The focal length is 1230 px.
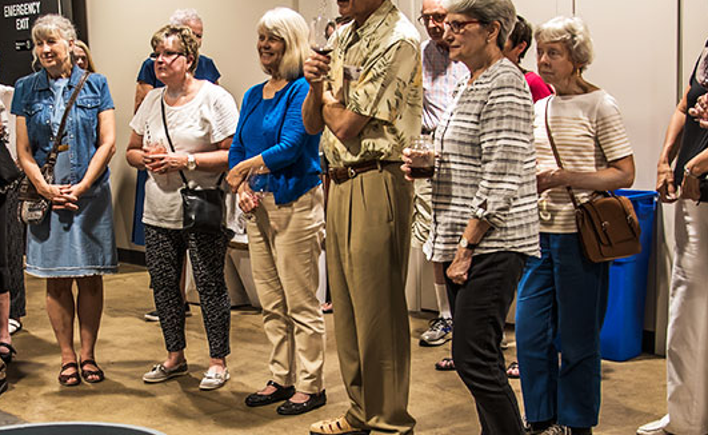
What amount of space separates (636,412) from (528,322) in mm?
892

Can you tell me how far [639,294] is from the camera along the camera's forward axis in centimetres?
608

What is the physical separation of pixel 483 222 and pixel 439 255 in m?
0.22

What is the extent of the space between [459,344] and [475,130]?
2.17 feet

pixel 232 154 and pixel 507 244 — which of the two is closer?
pixel 507 244

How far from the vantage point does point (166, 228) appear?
5.50 metres

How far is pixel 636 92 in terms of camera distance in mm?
6205

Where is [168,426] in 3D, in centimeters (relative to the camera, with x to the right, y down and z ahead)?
(-77, 87, 503)

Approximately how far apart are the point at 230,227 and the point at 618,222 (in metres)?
2.07

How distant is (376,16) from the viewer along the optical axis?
4246 millimetres

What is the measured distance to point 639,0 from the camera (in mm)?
6155

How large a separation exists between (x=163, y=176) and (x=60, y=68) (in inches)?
28.8

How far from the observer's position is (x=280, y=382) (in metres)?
5.34

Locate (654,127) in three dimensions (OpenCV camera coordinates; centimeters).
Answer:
(144, -43, 615)

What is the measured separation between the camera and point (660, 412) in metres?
5.13

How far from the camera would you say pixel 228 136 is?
541 centimetres

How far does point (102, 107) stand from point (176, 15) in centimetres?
60

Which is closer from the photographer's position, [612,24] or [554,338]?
[554,338]

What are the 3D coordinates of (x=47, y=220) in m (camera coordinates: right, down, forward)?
(-1.42, 0.01, 5.57)

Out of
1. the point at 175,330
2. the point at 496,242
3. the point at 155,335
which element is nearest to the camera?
the point at 496,242

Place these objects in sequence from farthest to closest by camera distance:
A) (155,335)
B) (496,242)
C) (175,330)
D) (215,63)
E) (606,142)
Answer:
1. (215,63)
2. (155,335)
3. (175,330)
4. (606,142)
5. (496,242)

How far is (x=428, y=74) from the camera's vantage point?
638 centimetres

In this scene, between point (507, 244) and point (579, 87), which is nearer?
point (507, 244)
